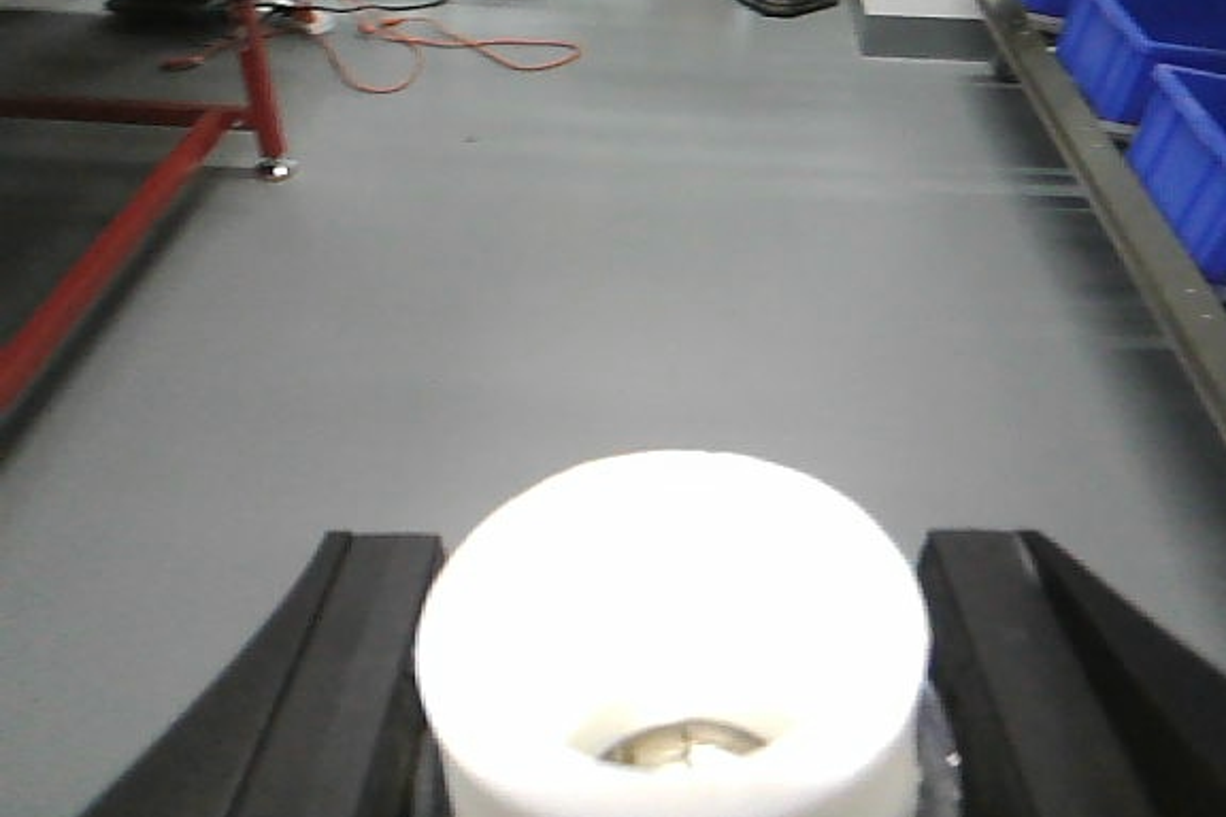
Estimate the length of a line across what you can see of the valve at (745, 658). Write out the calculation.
True span ~ 4.9 cm
Edges: (416, 658), (926, 658)
Apparent span = 926 - 416 = 510 px
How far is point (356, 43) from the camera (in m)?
2.75
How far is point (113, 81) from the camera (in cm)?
249.9
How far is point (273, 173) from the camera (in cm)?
222.0
